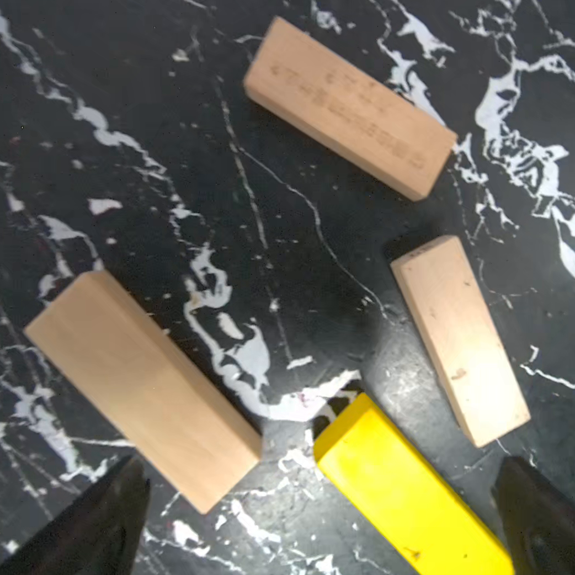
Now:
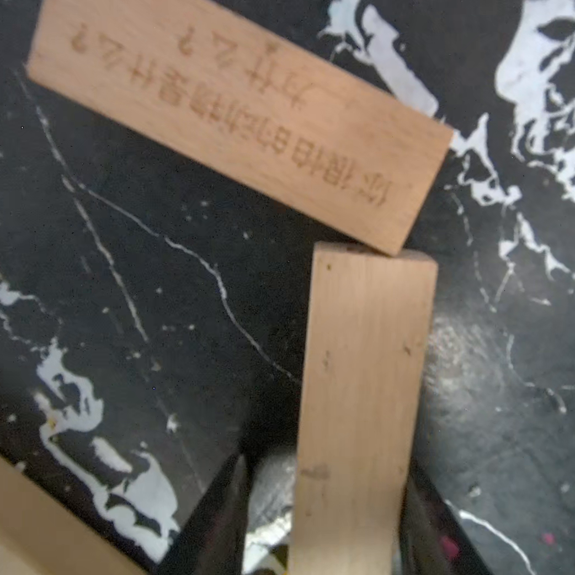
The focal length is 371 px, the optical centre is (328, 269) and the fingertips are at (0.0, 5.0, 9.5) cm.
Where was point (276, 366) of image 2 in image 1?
[345, 270]
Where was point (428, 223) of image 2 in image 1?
[439, 189]
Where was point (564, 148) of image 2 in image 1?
[510, 155]
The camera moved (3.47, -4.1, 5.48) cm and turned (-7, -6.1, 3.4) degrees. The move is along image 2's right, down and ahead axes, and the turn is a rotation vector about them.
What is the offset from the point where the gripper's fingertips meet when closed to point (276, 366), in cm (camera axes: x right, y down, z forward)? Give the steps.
In image 1: (345, 270)
Lens distortion: small
Corrected for the turn = (345, 270) rotated by (7, 6.1, -3.4) degrees = (384, 222)
Parallax in y = 222 - 366 = -144 px
Pixels from centre = 222 - 269 = -47 px
Depth = (focal length * move down - pixels from centre * move ahead) / parallax = (371 * (-4.1) - (-47) * 5.48) / (-144) = (-1521.1 - (-257.56)) / (-144) = -1263.54 / (-144) = 8.8 cm
Right of the camera = (x - centre x) * depth / focal length = (276 - 328) * 8.8 / 371 = -1.2 cm
Down from the camera = (y - centre y) * depth / focal length = (366 - 269) * 8.8 / 371 = 2.3 cm
From the fingertips = (right, down, depth) - fingertips = (-1.2, 2.3, 8.8) - (0.0, 5.0, 9.5) = (-1.2, -2.7, -0.7) cm
Is that point where the fingertips would close? no
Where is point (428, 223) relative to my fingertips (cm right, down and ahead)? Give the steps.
In image 1: (439, 189)
Lens distortion: small
Corrected for the turn = (439, 189) rotated by (7, 6.1, -3.4) degrees = (482, 128)
Parallax in y = 128 - 223 = -95 px
Pixels from centre = 128 - 269 = -141 px
Depth = (focal length * move down - pixels from centre * move ahead) / parallax = (371 * (-4.1) - (-141) * 5.48) / (-95) = (-1521.1 - (-772.68)) / (-95) = -748.42 / (-95) = 7.9 cm
Right of the camera = (x - centre x) * depth / focal length = (428 - 328) * 7.9 / 371 = 2.1 cm
Down from the camera = (y - centre y) * depth / focal length = (223 - 269) * 7.9 / 371 = -1.0 cm
From the fingertips = (right, down, depth) - fingertips = (2.1, -1.0, 7.9) - (0.0, 5.0, 9.5) = (2.1, -6.0, -1.6) cm
Is that point where the fingertips would close? no
